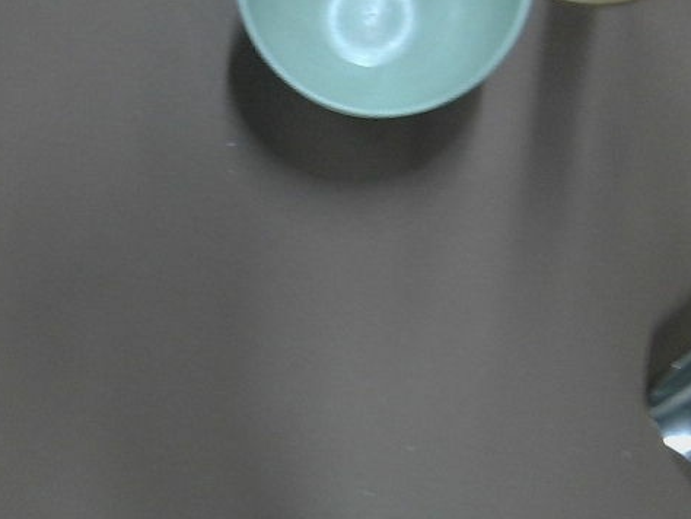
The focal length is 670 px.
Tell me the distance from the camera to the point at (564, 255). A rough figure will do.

37 centimeters

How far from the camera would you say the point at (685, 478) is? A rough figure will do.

37 centimeters

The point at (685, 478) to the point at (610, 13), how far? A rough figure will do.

25 centimeters

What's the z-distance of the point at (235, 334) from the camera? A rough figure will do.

35 centimeters

